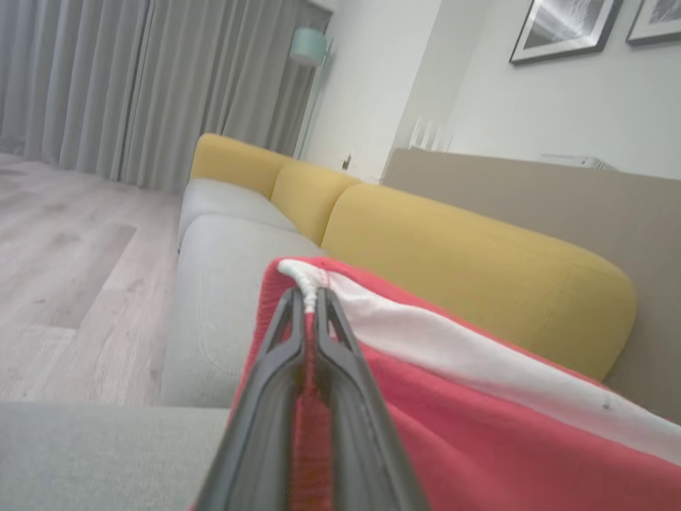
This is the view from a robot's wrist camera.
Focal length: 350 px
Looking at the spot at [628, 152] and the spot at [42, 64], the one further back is the spot at [42, 64].
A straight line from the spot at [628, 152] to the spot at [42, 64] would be three hundred ninety-one centimetres long.
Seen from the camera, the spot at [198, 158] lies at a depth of two hundred fifty-six centimetres.
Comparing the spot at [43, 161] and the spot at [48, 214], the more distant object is the spot at [43, 161].
